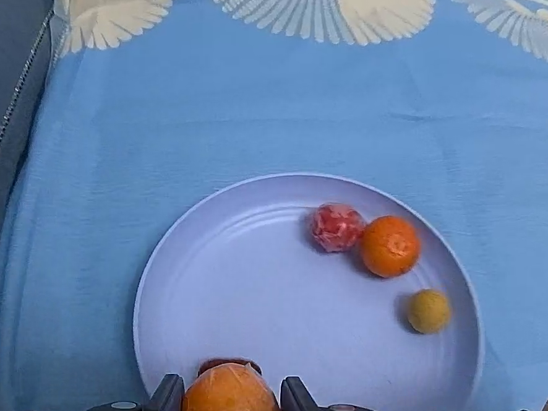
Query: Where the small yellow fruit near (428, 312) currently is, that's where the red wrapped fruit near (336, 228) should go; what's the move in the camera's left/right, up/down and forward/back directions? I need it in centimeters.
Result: 5 cm right, 5 cm down, 2 cm back
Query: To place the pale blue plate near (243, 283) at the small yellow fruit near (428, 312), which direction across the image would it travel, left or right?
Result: right
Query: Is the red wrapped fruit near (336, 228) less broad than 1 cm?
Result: no
